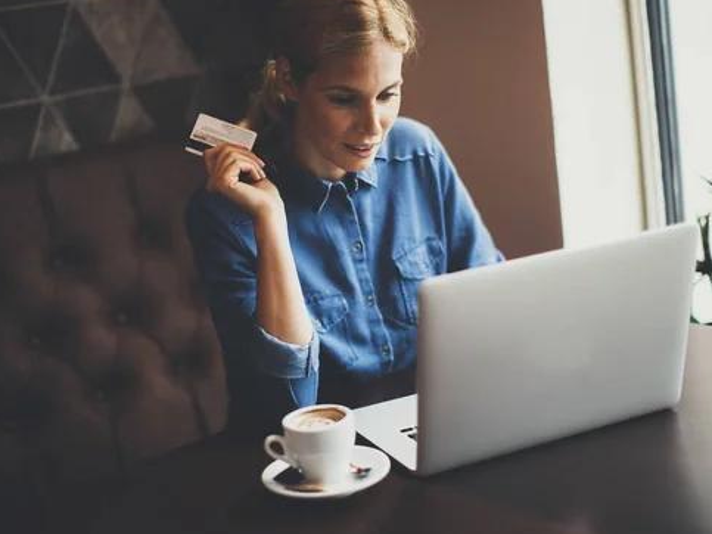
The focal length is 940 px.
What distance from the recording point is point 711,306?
1853 millimetres

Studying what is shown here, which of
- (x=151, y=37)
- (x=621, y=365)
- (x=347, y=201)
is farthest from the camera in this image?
(x=151, y=37)

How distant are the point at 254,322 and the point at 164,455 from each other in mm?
215

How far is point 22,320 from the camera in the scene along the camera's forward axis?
1.51m

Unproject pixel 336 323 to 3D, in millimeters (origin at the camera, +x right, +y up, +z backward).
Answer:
(-27, -80, -1332)

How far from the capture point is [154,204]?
5.27ft

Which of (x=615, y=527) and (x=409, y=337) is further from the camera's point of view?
(x=409, y=337)

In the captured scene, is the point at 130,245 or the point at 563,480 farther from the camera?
the point at 130,245

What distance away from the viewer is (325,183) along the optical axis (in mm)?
1351

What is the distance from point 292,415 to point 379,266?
53 cm

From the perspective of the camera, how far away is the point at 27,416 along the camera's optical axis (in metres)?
1.53

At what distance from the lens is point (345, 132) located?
1262 mm

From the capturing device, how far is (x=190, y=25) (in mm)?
1791

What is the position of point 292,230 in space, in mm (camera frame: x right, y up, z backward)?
(-90, 51, -1336)

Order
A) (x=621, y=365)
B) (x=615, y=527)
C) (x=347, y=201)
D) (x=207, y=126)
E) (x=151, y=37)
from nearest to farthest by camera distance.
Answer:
1. (x=615, y=527)
2. (x=621, y=365)
3. (x=207, y=126)
4. (x=347, y=201)
5. (x=151, y=37)

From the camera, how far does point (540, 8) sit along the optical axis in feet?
5.37

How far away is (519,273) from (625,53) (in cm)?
110

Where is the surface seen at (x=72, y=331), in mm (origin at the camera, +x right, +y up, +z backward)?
(-470, -106, -1557)

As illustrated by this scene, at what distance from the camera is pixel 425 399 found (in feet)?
2.75

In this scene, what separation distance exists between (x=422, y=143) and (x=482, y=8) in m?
0.39

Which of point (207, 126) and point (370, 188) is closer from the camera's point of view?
point (207, 126)

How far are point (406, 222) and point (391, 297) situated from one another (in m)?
0.12

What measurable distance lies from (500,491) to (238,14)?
1263mm
